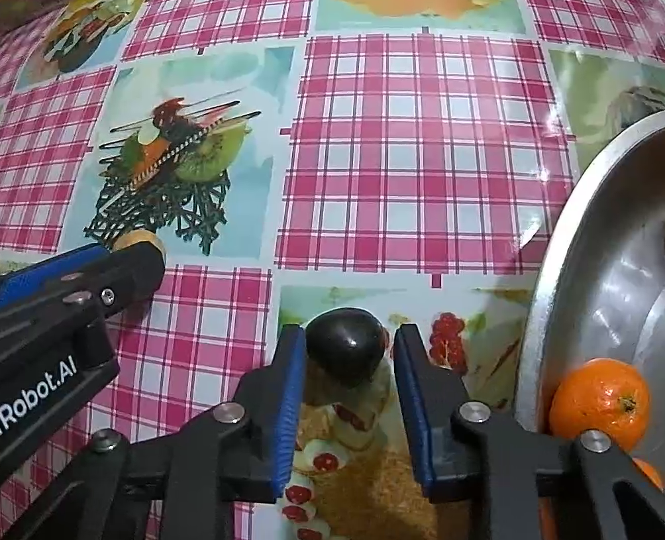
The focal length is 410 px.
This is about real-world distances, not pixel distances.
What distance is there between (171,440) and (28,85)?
300 mm

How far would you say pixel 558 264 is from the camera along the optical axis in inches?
4.26

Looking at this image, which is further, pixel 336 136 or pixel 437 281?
pixel 336 136

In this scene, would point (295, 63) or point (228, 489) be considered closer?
point (228, 489)

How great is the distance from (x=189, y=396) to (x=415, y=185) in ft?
0.399

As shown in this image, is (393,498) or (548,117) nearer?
(393,498)

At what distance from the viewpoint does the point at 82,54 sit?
21.6 centimetres

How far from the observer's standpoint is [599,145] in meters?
0.147

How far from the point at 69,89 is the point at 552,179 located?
0.285 m

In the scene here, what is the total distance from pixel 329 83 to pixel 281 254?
0.085 meters

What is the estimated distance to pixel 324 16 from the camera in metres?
0.187

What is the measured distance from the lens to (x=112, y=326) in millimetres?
160

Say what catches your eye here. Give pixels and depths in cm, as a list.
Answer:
- steel bowl (565, 253): 10.8 cm
- dark plum (346, 346): 12.5 cm

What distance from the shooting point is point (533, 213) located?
145 millimetres

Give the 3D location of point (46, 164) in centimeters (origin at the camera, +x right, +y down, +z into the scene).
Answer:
(-17.3, -5.8, 19.4)

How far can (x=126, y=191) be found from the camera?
0.582ft

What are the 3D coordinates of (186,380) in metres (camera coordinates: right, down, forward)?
(-0.057, 0.044, 0.149)

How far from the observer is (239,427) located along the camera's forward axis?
7.8 centimetres
